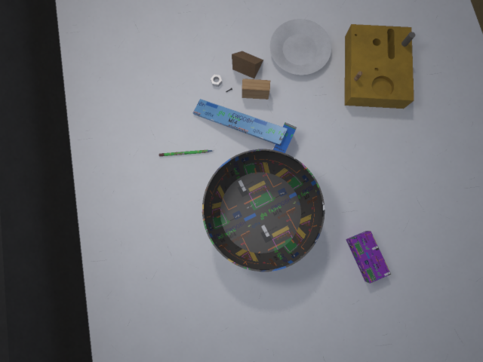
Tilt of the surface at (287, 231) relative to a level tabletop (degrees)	0
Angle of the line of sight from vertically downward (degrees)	10
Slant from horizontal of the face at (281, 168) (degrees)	72
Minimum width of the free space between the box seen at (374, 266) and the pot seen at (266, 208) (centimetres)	9.5
